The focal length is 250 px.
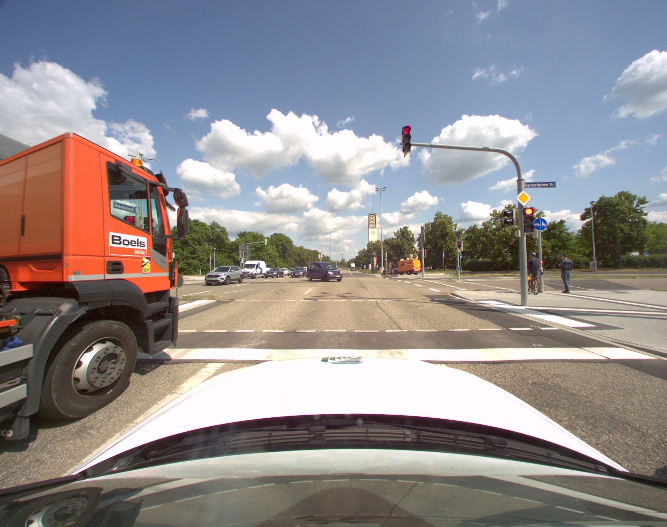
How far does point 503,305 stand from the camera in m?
8.37

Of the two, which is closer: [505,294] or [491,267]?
[505,294]

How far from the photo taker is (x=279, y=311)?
8.02 m

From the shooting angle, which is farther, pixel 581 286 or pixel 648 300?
pixel 581 286

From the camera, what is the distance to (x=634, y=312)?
22.0 feet

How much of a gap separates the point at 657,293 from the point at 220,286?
23.8m

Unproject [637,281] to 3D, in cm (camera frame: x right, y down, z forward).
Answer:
(1826, 115, 1525)

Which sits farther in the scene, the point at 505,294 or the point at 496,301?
the point at 505,294

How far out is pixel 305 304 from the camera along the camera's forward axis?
925 centimetres

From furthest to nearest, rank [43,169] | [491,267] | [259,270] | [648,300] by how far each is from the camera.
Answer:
[491,267], [259,270], [648,300], [43,169]

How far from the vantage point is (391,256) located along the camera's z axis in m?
64.0

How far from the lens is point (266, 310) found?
27.1 feet

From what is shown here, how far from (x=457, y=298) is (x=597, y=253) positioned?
3632 cm

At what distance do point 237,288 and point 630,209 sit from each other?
149ft

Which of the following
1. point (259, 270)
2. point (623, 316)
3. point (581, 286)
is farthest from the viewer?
point (259, 270)

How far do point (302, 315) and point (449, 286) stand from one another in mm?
11196

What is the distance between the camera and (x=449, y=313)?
747 cm

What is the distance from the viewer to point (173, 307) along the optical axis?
3738 millimetres

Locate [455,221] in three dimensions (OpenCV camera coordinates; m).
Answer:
(26.23, -8.99, 56.04)

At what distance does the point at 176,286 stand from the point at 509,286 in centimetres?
1652

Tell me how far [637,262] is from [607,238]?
10.8 m

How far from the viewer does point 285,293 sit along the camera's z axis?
12.9m

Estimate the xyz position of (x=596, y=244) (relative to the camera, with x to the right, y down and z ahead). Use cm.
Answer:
(3404, -229, 3284)
